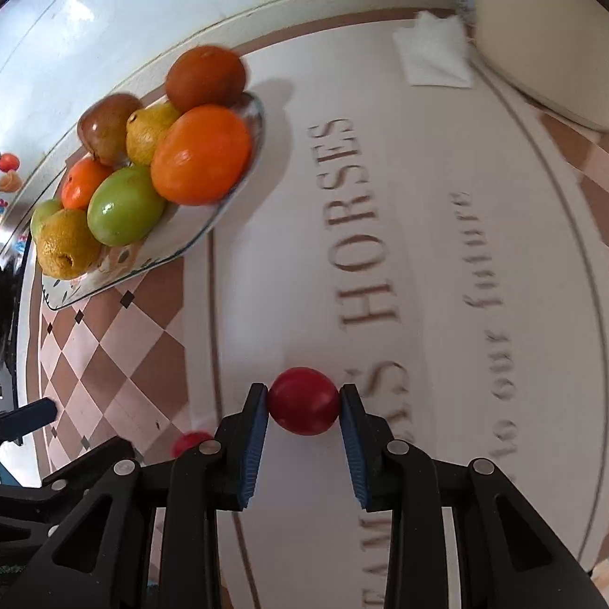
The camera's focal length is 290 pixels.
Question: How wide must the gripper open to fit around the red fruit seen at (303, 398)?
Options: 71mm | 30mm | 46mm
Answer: 30mm

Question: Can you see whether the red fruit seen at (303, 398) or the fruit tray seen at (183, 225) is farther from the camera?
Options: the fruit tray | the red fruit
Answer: the fruit tray

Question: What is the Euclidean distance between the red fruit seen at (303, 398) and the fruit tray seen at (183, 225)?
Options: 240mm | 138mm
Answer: 138mm

